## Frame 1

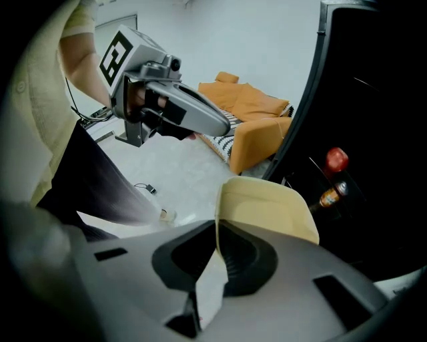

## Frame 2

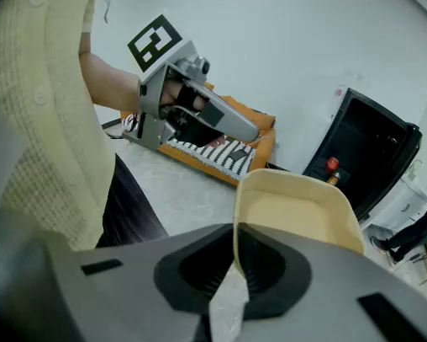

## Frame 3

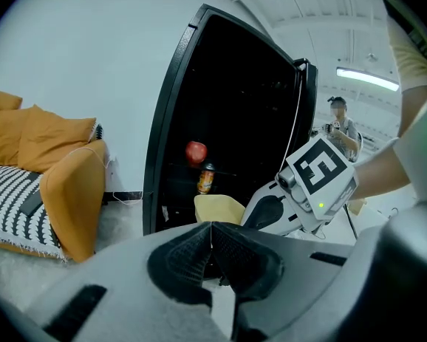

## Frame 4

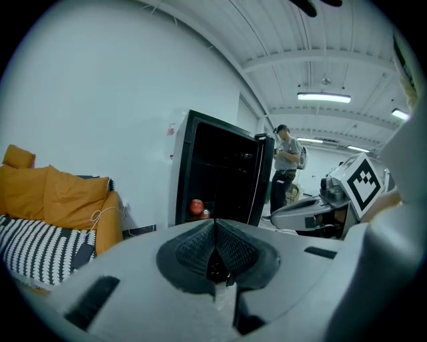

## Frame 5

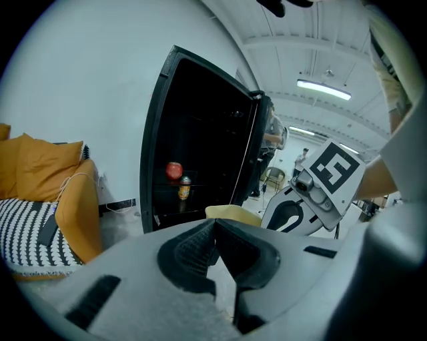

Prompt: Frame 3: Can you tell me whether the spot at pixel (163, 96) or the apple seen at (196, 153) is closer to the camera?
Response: The spot at pixel (163, 96).

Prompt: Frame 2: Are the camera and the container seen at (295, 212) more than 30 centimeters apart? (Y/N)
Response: N.

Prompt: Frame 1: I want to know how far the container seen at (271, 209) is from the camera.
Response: 14.8 centimeters.

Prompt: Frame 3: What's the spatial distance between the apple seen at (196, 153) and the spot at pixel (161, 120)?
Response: 18.0 centimeters.

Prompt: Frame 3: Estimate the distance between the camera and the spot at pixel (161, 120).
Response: 18.3 centimeters.

